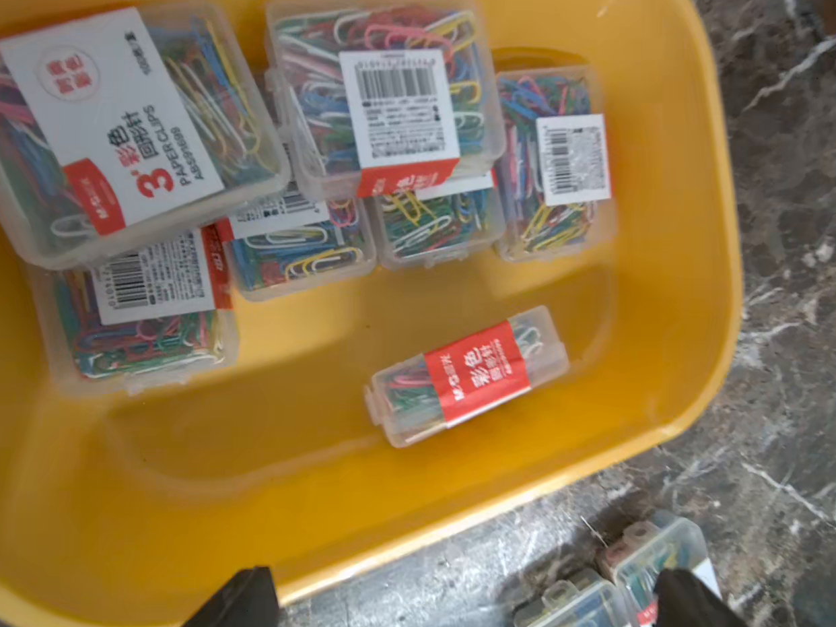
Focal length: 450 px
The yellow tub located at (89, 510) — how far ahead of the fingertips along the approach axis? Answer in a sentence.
Moving straight along its axis, the tool tip reaches the level of the yellow tub after 3.7 cm.
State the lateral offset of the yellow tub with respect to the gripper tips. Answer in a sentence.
The left/right gap between the gripper fingers and the yellow tub measures 11.2 cm left.
